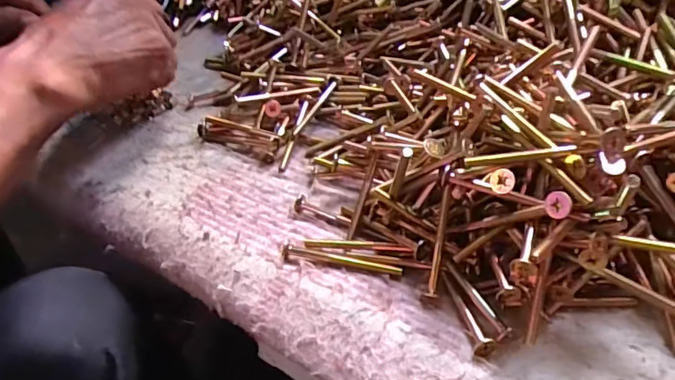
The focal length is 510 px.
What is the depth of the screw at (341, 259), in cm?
29.6
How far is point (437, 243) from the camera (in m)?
0.27
